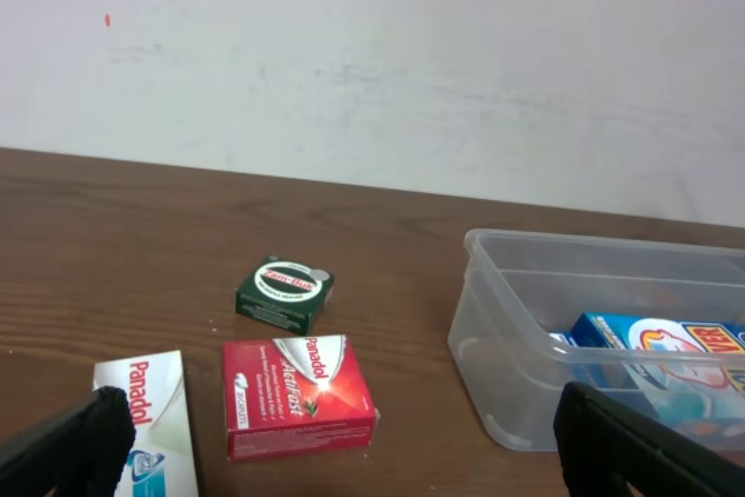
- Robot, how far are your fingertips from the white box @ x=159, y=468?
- Around 0.169 metres
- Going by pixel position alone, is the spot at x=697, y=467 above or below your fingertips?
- Below
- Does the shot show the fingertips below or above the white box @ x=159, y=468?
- Above
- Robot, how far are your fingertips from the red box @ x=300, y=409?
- Around 0.177 metres
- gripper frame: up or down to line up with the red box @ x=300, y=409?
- Down
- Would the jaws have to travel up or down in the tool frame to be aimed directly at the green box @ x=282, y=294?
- Down
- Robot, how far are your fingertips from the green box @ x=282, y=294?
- Around 0.266 metres
